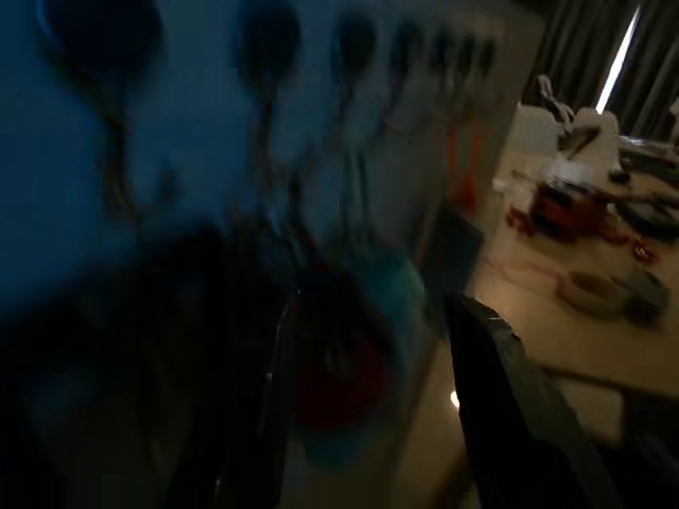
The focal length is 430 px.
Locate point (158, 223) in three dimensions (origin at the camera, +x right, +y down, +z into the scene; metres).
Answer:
(-0.043, -0.008, 0.100)

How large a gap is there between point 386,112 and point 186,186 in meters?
0.096

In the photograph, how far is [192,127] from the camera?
9.7cm

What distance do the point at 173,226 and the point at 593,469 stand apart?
0.097 meters

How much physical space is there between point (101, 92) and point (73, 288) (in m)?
0.041

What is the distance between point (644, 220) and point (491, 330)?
3.373 ft

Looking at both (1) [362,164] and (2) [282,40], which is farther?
(1) [362,164]

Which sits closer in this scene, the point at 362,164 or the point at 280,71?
the point at 280,71

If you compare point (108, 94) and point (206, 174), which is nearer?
point (108, 94)

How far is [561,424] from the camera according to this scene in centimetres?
6.8

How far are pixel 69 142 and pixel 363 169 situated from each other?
0.371 feet

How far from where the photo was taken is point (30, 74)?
69mm

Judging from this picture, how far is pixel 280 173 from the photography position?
0.129 metres

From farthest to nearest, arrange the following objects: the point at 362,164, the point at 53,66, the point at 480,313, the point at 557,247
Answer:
the point at 557,247
the point at 362,164
the point at 480,313
the point at 53,66

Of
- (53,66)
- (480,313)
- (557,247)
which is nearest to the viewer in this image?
(53,66)

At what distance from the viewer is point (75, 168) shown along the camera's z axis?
0.266 feet

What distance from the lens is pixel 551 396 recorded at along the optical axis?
0.240 ft

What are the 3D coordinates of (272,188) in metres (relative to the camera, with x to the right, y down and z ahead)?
(-0.020, -0.021, 0.127)

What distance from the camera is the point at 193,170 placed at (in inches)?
4.04

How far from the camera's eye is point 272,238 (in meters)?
0.127

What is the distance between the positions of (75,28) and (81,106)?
0.043 feet

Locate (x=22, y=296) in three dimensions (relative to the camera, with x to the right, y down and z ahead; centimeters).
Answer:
(-6.3, 0.7, 8.3)

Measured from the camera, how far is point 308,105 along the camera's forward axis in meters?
0.126
